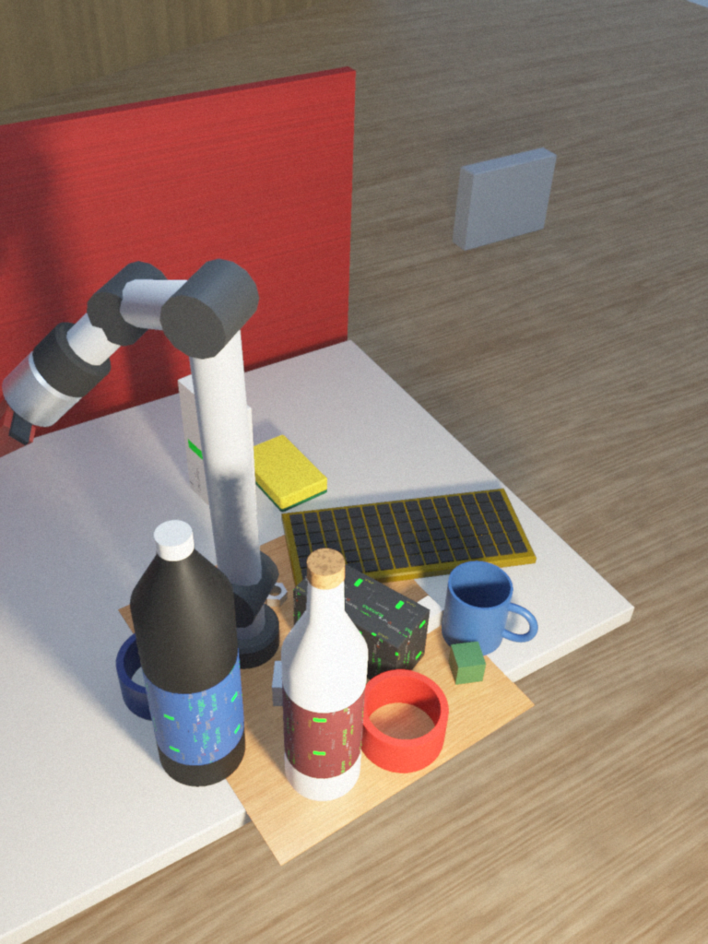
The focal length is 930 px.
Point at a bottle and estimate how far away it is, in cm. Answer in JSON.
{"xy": [190, 660], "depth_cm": 78.6}
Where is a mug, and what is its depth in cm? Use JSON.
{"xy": [482, 621], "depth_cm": 100.8}
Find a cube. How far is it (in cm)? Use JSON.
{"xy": [466, 663], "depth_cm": 100.3}
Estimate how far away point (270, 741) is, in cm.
95.9
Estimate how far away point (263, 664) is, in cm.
102.6
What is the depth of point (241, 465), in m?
0.86
